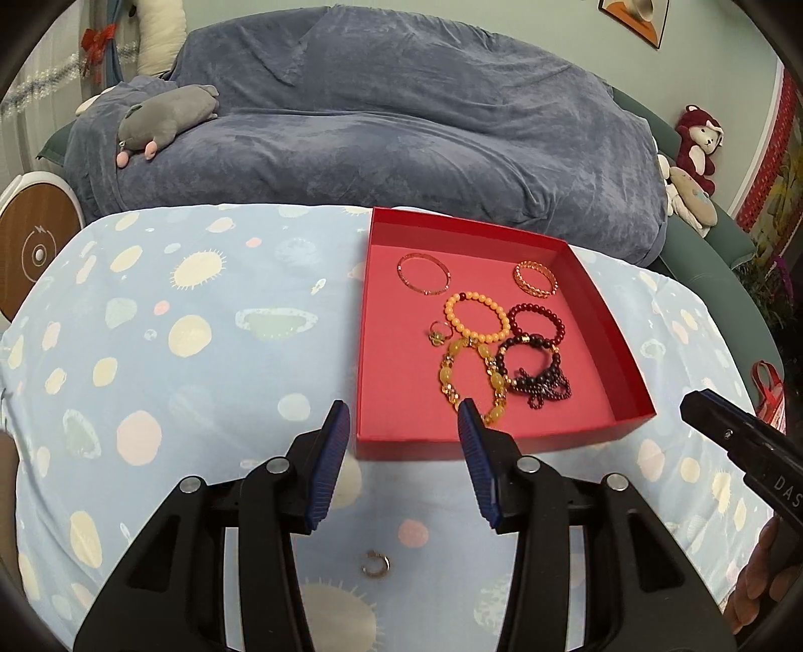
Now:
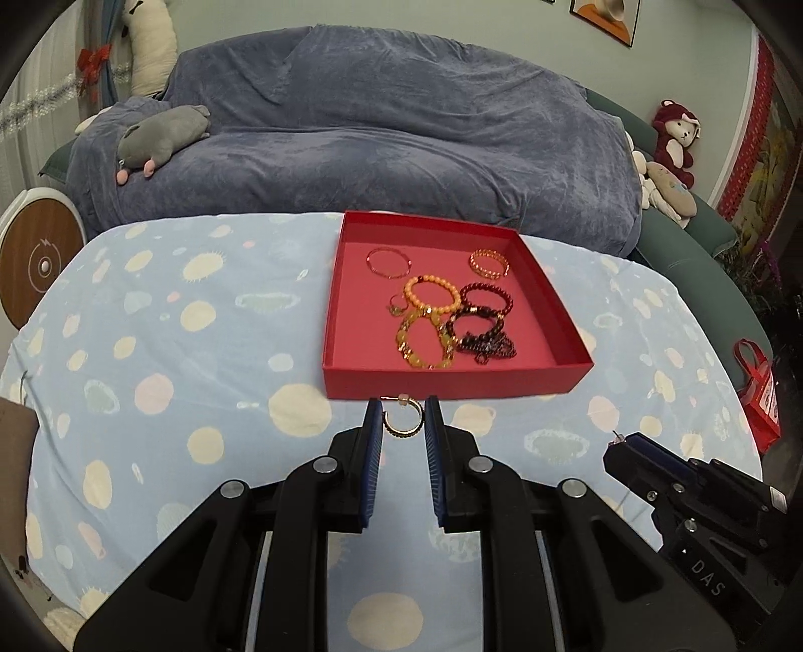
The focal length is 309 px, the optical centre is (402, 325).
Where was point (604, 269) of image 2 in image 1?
[644, 286]
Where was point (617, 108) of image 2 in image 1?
[643, 110]
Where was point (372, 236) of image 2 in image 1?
[403, 240]
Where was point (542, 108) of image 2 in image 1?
[570, 103]
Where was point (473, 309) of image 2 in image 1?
[525, 338]
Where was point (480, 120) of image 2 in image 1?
[506, 112]
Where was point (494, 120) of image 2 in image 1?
[520, 113]
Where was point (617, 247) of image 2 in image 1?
[640, 254]
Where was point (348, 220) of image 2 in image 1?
[376, 218]
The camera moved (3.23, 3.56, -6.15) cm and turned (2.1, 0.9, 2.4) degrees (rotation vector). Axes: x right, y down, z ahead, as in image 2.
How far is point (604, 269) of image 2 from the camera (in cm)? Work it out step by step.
Same point in image 1: (644, 286)
Lens distortion: too large to triangulate
Depth by eye ~ 47.4 cm
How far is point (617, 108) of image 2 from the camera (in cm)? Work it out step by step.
Same point in image 1: (643, 110)
Lens distortion: too large to triangulate
Depth by eye ~ 108.2 cm
